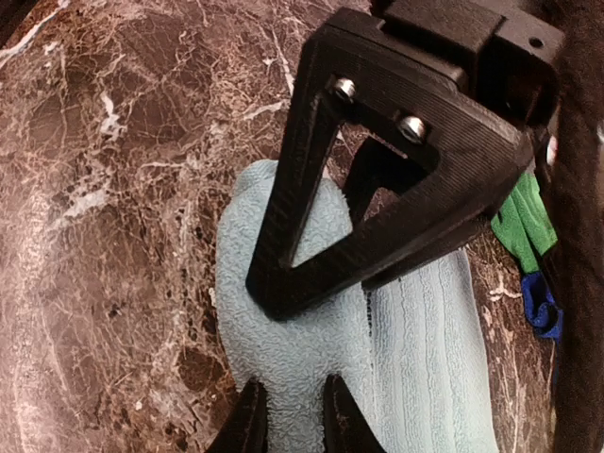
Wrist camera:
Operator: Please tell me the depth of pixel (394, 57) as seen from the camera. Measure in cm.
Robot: Around 6.4 centimeters
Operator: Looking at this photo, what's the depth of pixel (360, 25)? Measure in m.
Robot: Around 0.068 meters
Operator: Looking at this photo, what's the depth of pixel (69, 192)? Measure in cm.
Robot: Around 11.0 centimeters
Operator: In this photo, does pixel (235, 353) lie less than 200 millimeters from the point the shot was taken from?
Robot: Yes
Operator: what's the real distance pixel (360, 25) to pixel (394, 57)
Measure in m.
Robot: Around 0.014 meters
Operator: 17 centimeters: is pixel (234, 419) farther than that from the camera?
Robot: No
